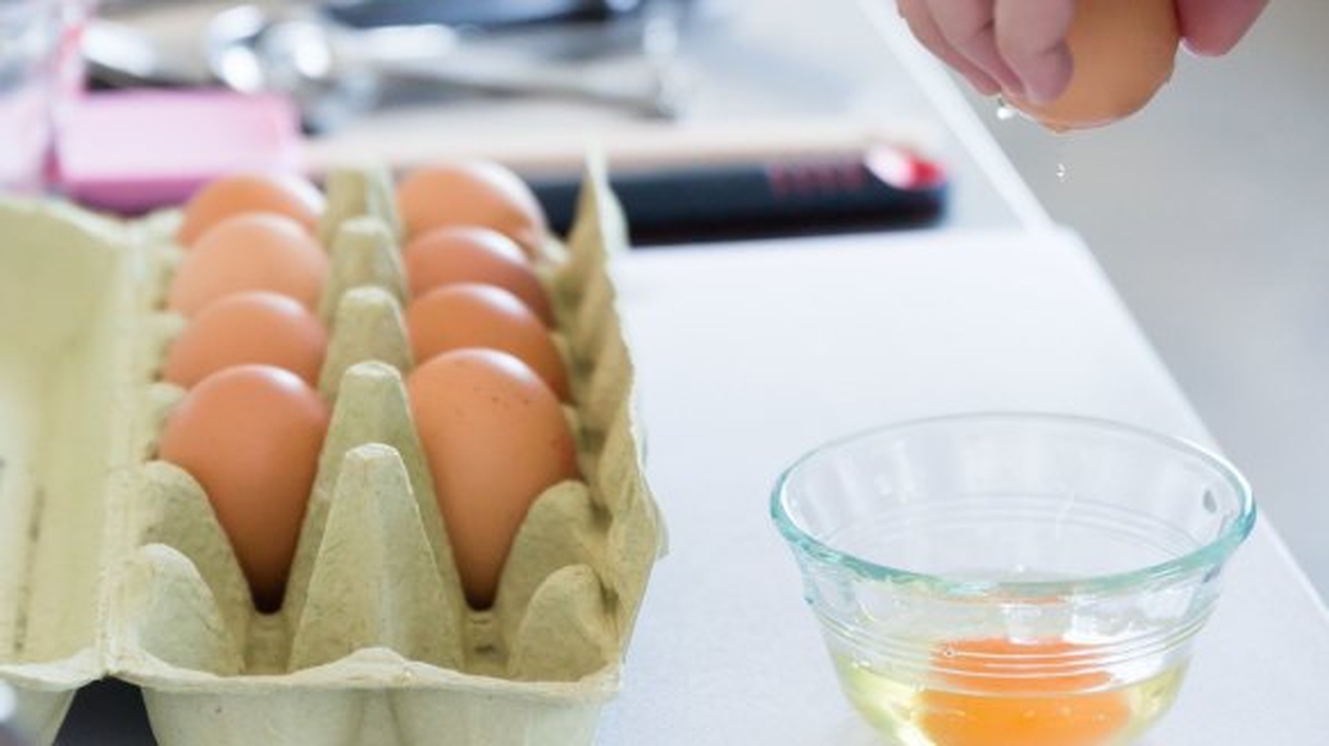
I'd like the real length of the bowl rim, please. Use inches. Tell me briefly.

The physical length of the bowl rim comes to roughly 4.1 inches.

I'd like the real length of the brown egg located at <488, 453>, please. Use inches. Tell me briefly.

The physical length of the brown egg located at <488, 453> comes to roughly 2.4 inches.

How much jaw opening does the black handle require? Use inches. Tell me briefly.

The black handle measures 0.9 inches across.

